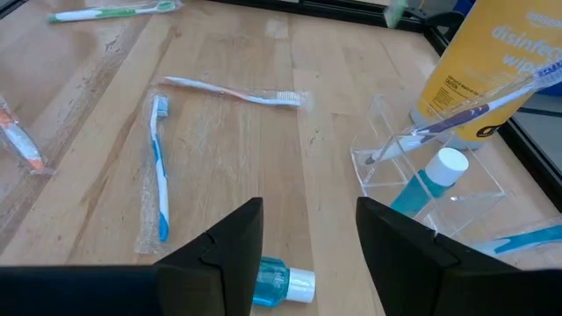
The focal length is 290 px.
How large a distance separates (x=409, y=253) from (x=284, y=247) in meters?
0.182

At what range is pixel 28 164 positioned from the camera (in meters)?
0.251

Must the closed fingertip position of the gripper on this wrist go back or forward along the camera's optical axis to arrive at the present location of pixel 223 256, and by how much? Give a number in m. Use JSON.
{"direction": "back", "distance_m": 0.047}

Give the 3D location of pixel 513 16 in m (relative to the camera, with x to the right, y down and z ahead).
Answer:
(0.214, -0.133, 0.260)

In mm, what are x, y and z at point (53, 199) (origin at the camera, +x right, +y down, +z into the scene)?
(-193, 34, 236)

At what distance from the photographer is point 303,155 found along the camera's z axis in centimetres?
31.6

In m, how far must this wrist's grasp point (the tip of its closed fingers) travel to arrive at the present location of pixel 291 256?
0.143

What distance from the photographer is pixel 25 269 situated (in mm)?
35

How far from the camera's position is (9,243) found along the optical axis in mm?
209

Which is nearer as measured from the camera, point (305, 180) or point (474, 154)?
point (305, 180)

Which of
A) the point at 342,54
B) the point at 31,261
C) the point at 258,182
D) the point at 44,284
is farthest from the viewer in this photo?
the point at 342,54

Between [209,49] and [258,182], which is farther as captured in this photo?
[209,49]

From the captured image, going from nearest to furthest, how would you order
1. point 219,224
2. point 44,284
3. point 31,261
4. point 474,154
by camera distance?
point 44,284
point 219,224
point 31,261
point 474,154

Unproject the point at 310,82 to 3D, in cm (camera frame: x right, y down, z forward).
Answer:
(4.1, -11.3, 41.5)

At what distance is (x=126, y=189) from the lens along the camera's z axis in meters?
0.254

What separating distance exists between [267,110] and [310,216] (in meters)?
0.154

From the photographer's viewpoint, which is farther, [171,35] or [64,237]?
[171,35]

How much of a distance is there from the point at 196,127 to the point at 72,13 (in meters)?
0.301

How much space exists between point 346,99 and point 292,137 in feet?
0.392

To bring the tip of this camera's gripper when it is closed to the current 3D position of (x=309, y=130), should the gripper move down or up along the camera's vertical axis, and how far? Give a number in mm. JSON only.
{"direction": "up", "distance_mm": 54}

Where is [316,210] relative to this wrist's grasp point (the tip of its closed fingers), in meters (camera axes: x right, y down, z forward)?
(0.022, 0.030, 0.162)

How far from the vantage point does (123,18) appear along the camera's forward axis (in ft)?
1.479

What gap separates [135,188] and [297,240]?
15.3cm

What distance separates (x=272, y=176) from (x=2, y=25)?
0.437 m

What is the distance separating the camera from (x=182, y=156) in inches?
11.34

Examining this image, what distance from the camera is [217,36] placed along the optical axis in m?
0.461

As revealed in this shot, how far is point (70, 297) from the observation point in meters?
0.036
